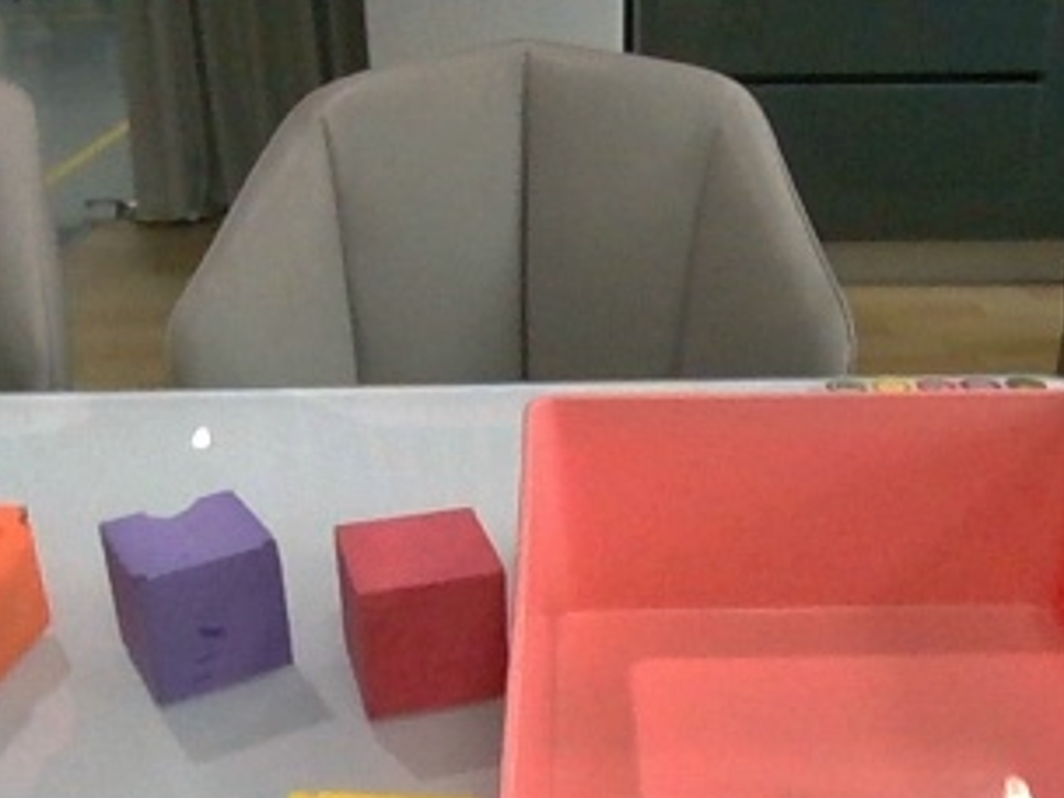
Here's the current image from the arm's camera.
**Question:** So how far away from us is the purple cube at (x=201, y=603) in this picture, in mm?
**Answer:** 563 millimeters

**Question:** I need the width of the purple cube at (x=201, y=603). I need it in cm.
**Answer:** 7.0 centimeters

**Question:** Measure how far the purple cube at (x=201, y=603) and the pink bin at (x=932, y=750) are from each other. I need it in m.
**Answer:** 0.295 meters

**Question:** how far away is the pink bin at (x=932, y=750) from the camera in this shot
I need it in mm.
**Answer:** 539 millimeters

